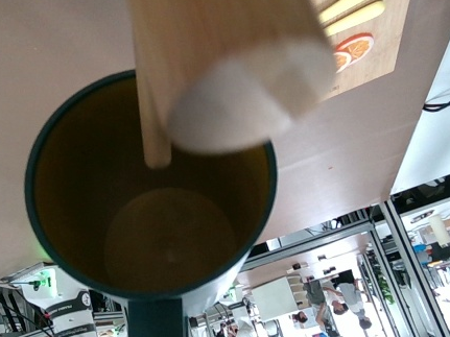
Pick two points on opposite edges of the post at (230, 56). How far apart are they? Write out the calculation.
Actual size ~ 5.0 cm
Edges: (136, 69), (331, 44)
Size in pixels = sqrt((331 - 136)**2 + (69 - 44)**2) = 197 px
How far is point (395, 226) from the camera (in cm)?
159.3
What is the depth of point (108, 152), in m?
0.176
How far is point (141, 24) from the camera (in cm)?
9.9
